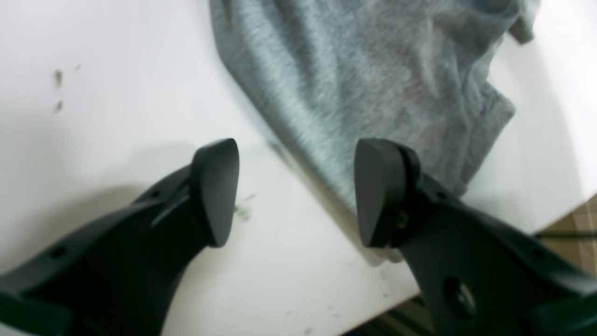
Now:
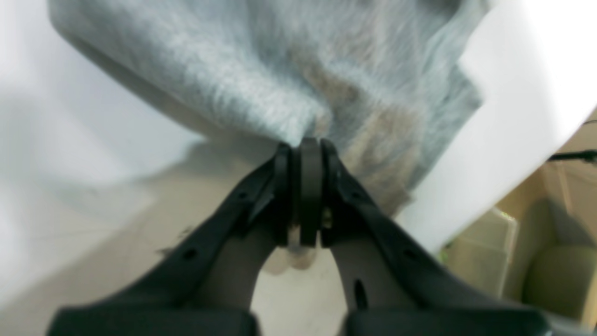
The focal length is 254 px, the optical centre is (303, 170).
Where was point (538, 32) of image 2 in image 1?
[560, 91]
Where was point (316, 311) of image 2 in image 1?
[332, 292]
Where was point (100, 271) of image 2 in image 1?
hidden
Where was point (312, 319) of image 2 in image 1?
[327, 298]
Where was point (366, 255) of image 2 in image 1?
on the gripper
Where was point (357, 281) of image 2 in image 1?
on the gripper
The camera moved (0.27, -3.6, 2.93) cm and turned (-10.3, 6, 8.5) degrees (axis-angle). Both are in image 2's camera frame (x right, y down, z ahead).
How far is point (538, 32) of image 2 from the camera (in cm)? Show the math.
In image 1: (560, 91)
Lens distortion: small
With the camera's turn undone = (560, 91) rotated by (10.3, -6, -8.5) degrees = (513, 12)
Disparity in x = 513 - 538 = -25 px
Pixels from centre = 513 - 303 = 210 px
Depth = (focal length × move right - pixels from centre × move ahead) / disparity = (254 × 0.27 - 210 × 2.93) / (-25) = (68.58 - 615.3) / (-25) = -546.72 / (-25) = 21.9 cm
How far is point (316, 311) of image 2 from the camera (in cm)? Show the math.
In image 1: (332, 292)
Lens distortion: small
With the camera's turn undone = (332, 292) rotated by (10.3, -6, -8.5) degrees = (317, 236)
Disparity in y = 236 - 311 = -75 px
Pixels from centre = 236 - 170 = 66 px
Depth = (focal length × move down - pixels from centre × move ahead) / disparity = (254 × (-3.6) - 66 × 2.93) / (-75) = (-914.4 - 193.38) / (-75) = -1107.78 / (-75) = 14.8 cm
